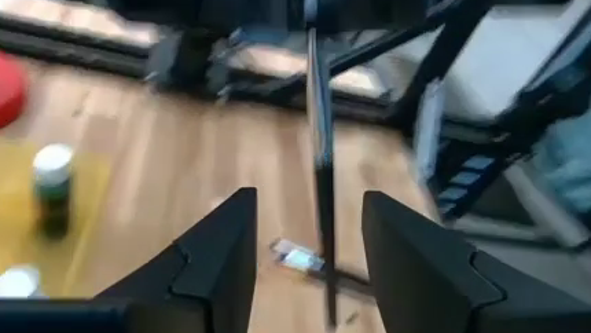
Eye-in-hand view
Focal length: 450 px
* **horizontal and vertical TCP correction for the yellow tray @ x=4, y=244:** 26.3 centimetres to the left, then 17.9 centimetres down
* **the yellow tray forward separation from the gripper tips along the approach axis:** 26.0 centimetres
